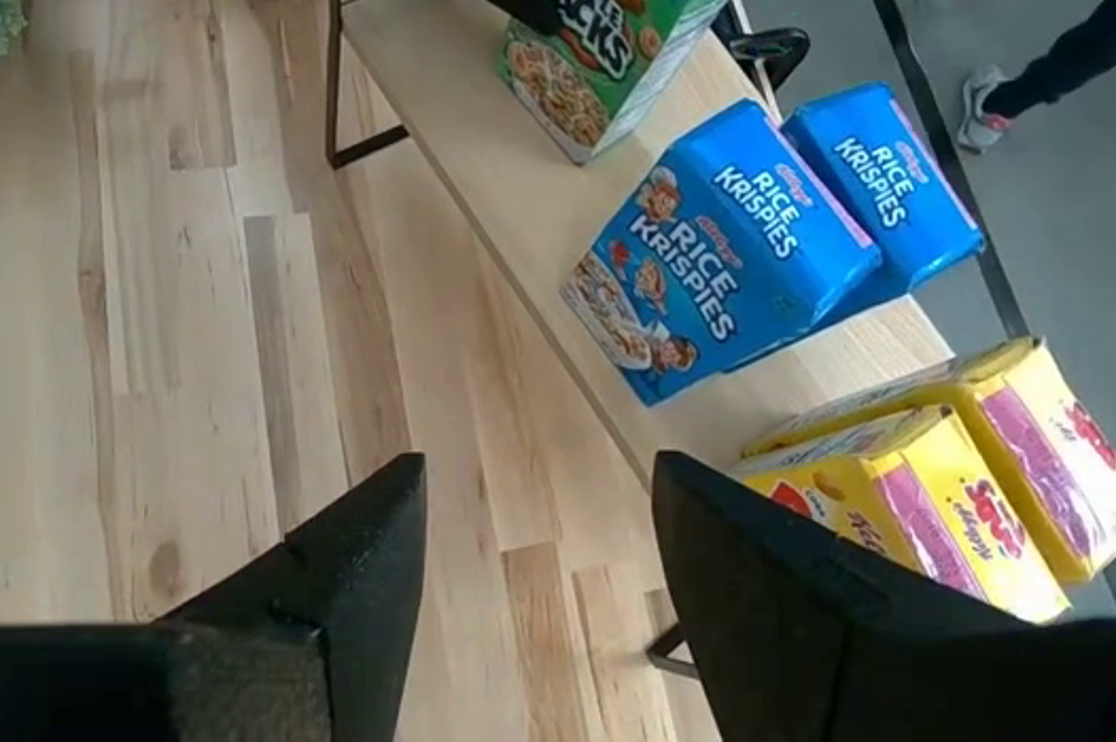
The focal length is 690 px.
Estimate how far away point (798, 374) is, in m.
0.35
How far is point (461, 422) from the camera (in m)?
0.46
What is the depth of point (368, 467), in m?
0.44
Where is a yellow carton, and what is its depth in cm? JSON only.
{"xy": [887, 480], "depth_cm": 20.6}
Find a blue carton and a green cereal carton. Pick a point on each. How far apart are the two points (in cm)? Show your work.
Blue carton: at (733, 253), depth ≈ 22.9 cm
Green cereal carton: at (586, 75), depth ≈ 31.3 cm
Difference across the image ≈ 10.1 cm
Depth difference = 31.3 − 22.9 = 8.4 cm
Straight-line distance = √(difference across the image² + depth difference²) = √(10.1² + 8.4²) = 13.1 cm
